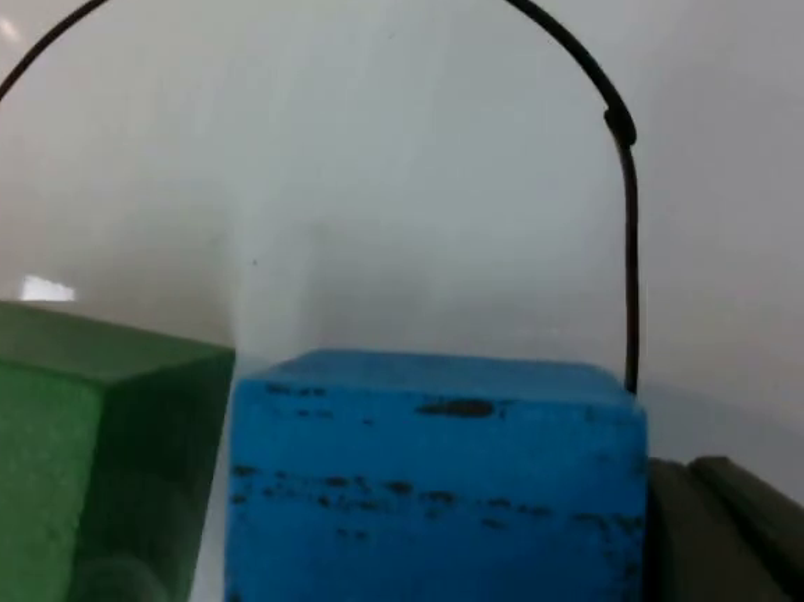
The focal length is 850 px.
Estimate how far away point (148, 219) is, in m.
0.17
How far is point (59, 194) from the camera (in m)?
0.17
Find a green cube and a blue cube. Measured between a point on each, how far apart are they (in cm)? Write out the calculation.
Green cube: pixel (38, 449), depth ≈ 11.5 cm
Blue cube: pixel (435, 484), depth ≈ 10.0 cm
Difference across the image ≈ 5.2 cm
Depth difference = 11.5 - 10.0 = 1.5 cm
Total distance = sqrt(difference across the image^2 + depth difference^2) = sqrt(5.2^2 + 1.5^2) = 5.4 cm
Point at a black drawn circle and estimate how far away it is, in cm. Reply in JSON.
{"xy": [629, 254], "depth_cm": 15.1}
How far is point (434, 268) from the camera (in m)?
0.16
